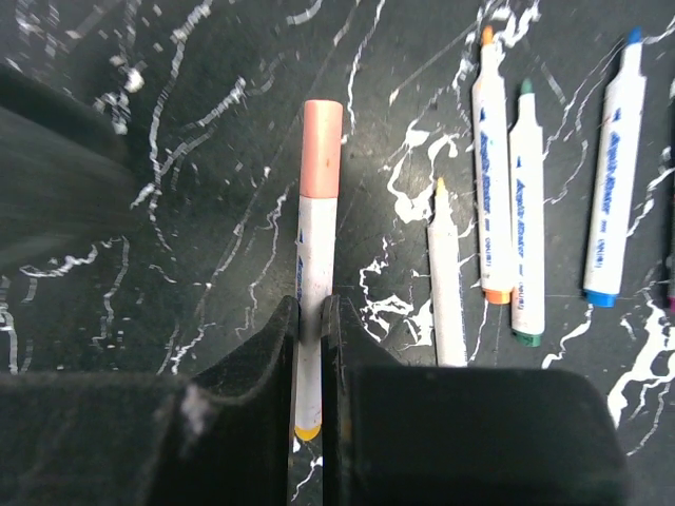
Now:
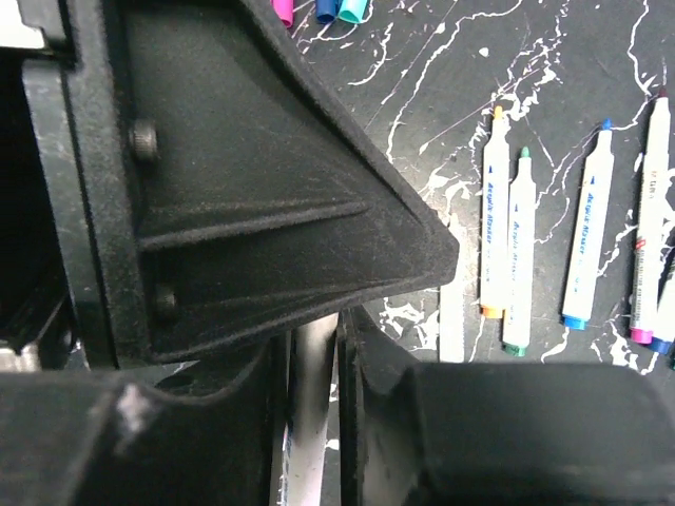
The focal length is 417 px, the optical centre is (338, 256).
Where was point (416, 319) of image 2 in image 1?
[404, 312]
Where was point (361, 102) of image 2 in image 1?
[306, 44]
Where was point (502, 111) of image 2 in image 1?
[493, 34]
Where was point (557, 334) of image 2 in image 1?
[578, 313]
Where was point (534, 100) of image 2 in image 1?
[534, 14]
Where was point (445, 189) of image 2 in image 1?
[427, 147]
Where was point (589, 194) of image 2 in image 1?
[612, 134]
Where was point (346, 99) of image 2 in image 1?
[286, 42]
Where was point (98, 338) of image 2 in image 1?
moved
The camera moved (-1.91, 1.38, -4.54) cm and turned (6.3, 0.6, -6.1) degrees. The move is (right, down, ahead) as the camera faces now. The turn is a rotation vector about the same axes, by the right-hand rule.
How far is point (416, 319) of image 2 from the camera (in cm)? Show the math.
Same point in image 1: (404, 312)
Lens distortion: small
Without the rotation = (404, 312) rotated by (-6.3, -0.6, 6.1) degrees = (392, 366)
Parallax in y = 366 - 319 = 47 px
Pixels from centre = 366 - 256 = 110 px
Depth = (focal length * move down - pixels from centre * move ahead) / parallax = (417 * 1.38 - 110 * (-4.54)) / 47 = (575.46 - (-499.4)) / 47 = 1074.86 / 47 = 22.9 cm
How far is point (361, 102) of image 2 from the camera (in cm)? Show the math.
Same point in image 1: (306, 44)
Lens distortion: small
Without the rotation = (306, 44) rotated by (-6.3, -0.6, 6.1) degrees = (323, 96)
Parallax in x = 323 - 361 = -38 px
Pixels from centre = 323 - 338 = -15 px
Depth = (focal length * move right - pixels from centre * move ahead) / parallax = (417 * (-1.91) - (-15) * (-4.54)) / (-38) = (-796.47 - 68.1) / (-38) = -864.57 / (-38) = 22.8 cm
